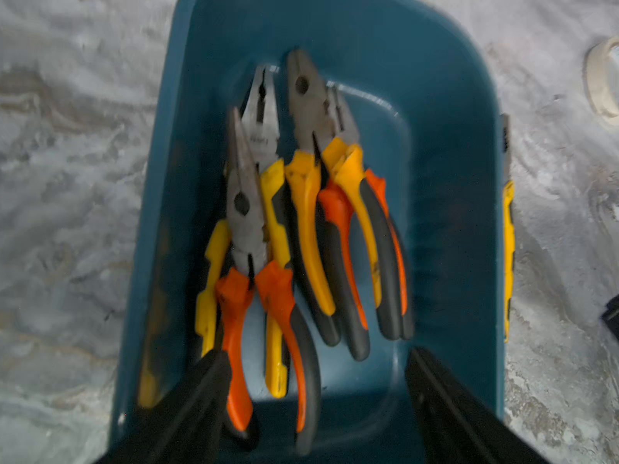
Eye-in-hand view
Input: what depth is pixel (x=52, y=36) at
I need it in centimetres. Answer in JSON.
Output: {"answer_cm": 13.3}
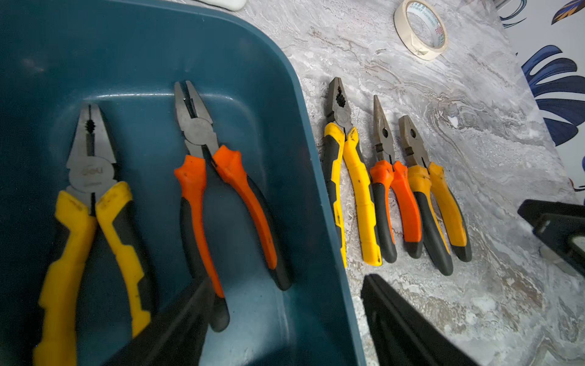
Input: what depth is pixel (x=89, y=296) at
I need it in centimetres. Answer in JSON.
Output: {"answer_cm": 11.8}
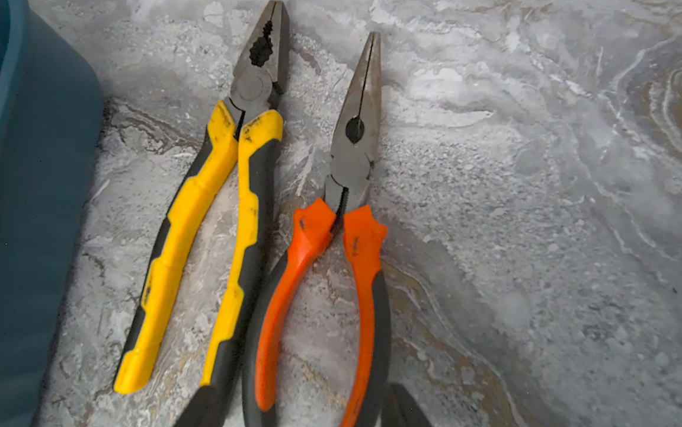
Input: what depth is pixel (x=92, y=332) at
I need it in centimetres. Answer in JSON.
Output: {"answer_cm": 17.9}
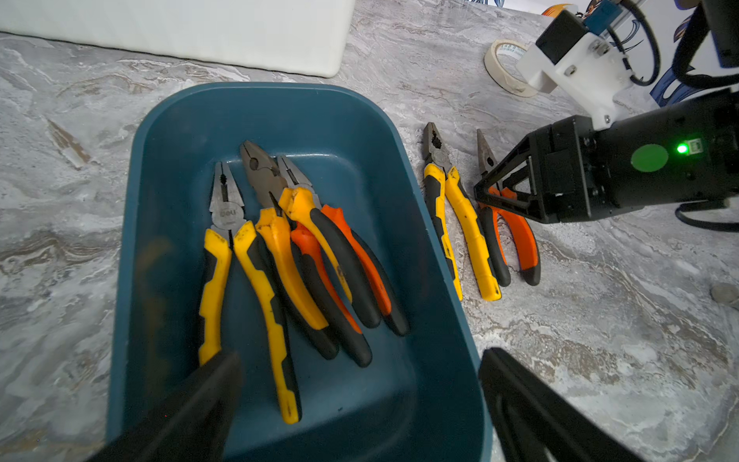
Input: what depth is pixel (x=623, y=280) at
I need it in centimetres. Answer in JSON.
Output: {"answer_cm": 28.6}
